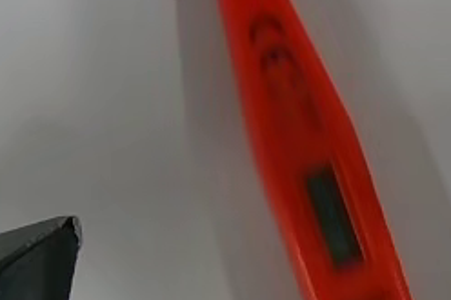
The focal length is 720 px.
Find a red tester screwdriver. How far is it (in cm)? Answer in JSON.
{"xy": [306, 148], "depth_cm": 11.7}
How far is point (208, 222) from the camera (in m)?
0.128
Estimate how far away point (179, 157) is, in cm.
12.6
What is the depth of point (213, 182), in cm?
12.7
